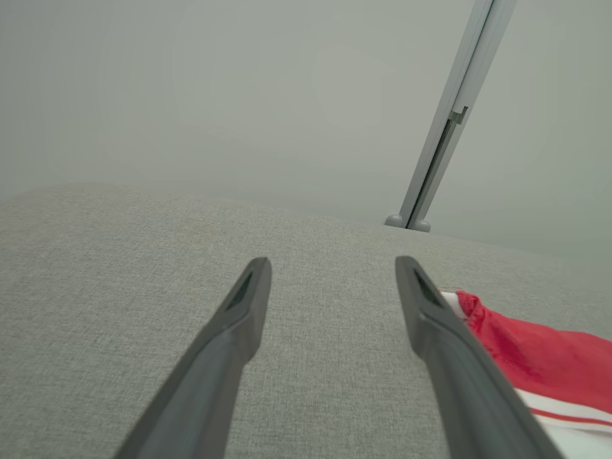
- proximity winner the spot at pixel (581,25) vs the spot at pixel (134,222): spot at pixel (134,222)
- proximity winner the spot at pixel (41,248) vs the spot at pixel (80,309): spot at pixel (80,309)
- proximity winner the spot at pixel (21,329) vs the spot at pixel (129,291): spot at pixel (21,329)
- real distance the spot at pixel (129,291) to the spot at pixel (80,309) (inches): 1.2
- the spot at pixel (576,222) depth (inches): 27.5
